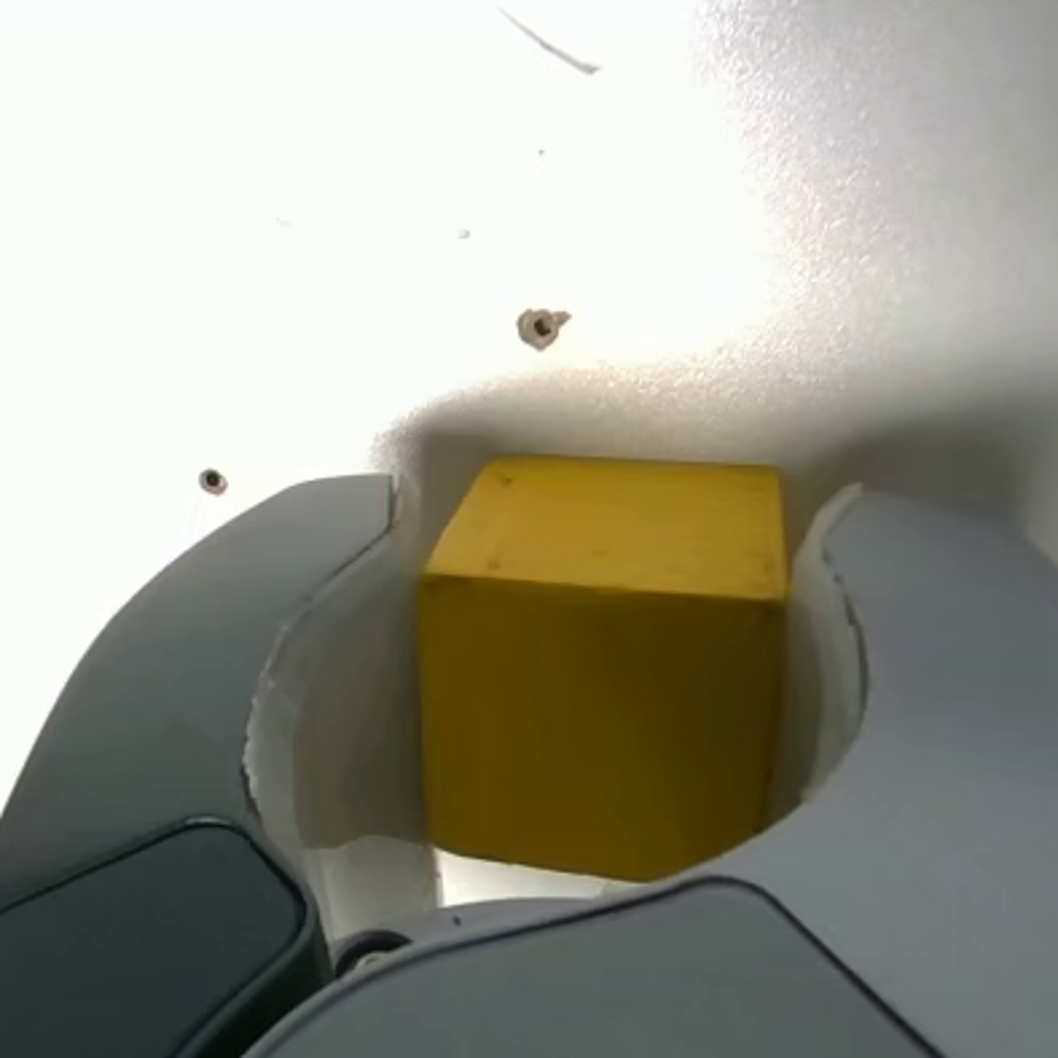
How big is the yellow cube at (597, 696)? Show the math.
Physical size ≈ 5.3 cm
Opposite edges: (589, 872), (608, 462)
Size in the image = √((608 - 589)² + (872 - 462)²) = 410 px
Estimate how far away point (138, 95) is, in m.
0.139
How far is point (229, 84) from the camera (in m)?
0.135
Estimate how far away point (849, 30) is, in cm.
11.4
